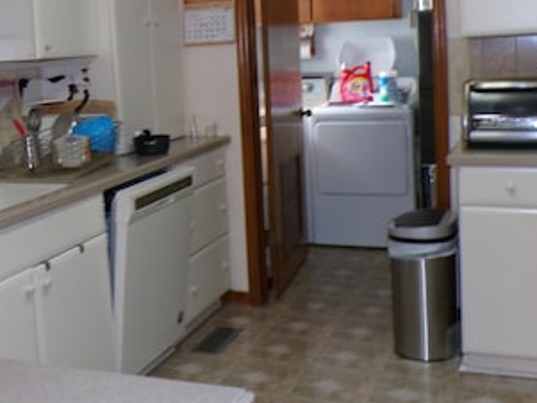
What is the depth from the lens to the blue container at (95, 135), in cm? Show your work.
Opposite edges: (72, 131), (118, 131)
Real size parallel to the image plane: about 19.1 cm
Apparent size = 118 - 72 = 46 px
Focal length: about 770 px
Distance = focal length * real size / apparent size = 770 * 19.1 / 46 = 319.7 cm
